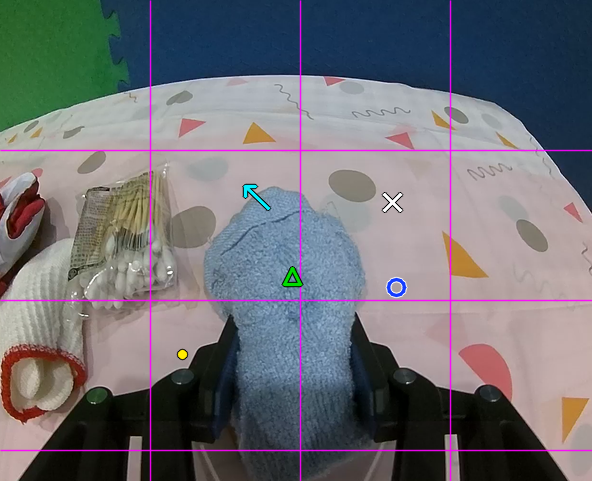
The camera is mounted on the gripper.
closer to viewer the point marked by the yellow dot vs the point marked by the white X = the point marked by the yellow dot
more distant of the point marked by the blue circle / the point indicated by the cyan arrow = the point indicated by the cyan arrow
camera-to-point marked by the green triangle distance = 10.5 cm
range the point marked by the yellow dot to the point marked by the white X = 14.8 cm
